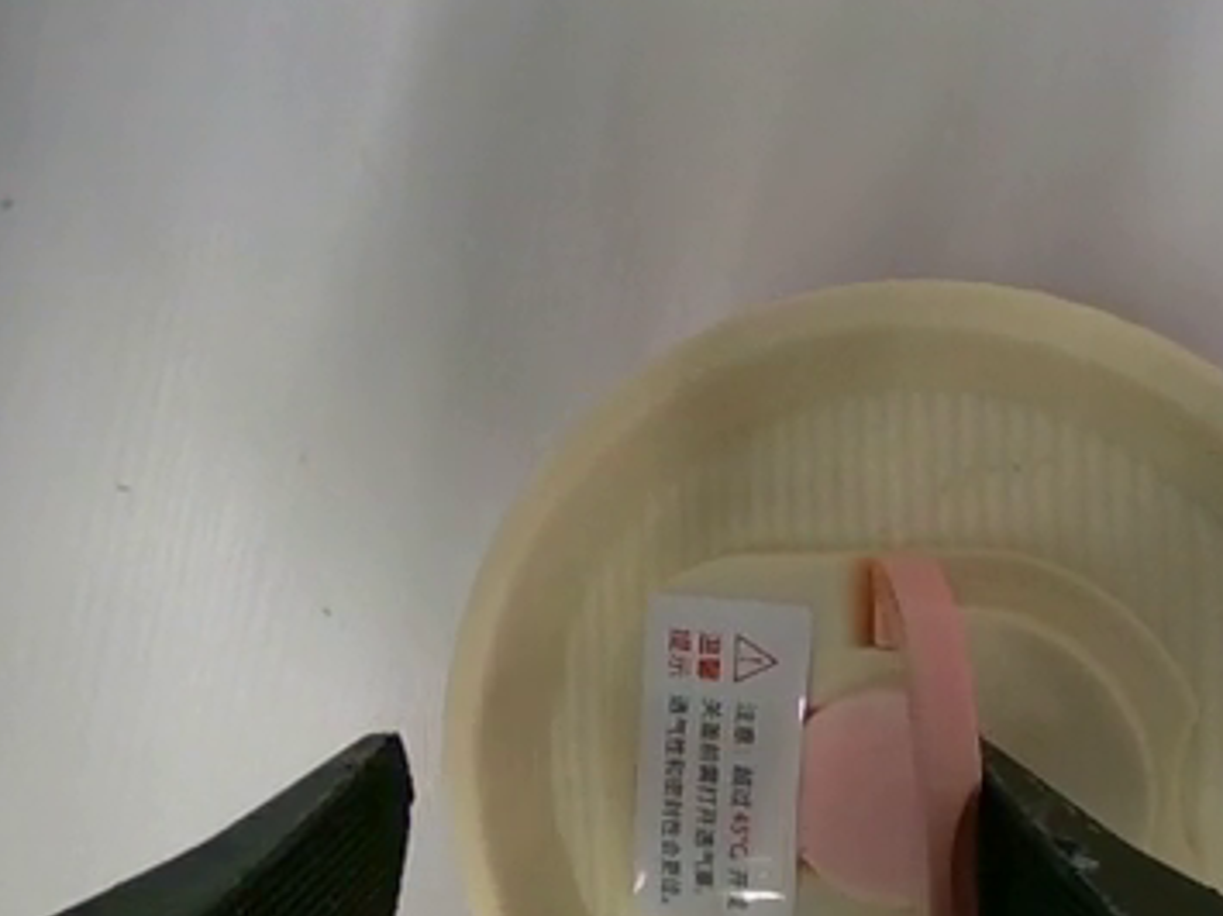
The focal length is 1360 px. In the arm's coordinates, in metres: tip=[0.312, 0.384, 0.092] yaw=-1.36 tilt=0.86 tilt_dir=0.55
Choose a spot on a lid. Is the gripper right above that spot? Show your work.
Lid: pixel (1128, 456)
Going straight down, the gripper lands at: (698, 736)
Gap right in the image ≈ 0.046 m
Gap up in the image ≈ 0.034 m
Image right, in the arm's axes = (cos(yaw), sin(yaw)) = (cos(-1.36), sin(-1.36)) = (0.209, -0.978)
Image up, in the arm's axes = (-sin(yaw), cos(yaw)) = (0.978, 0.209)
Move = gap right × image right + gap up × image up = 0.046 × (0.209, -0.978) + 0.034 × (0.978, 0.209) = (0.043, -0.038) m
Target = tip + move = (0.312, 0.384) + (0.043, -0.038) = (0.355, 0.346) m
Distance to move = √(0.043² + (-0.038)²) = 0.057 m
Lined up (within 0.02 m)? 0.057 ≥ 0.02, so no
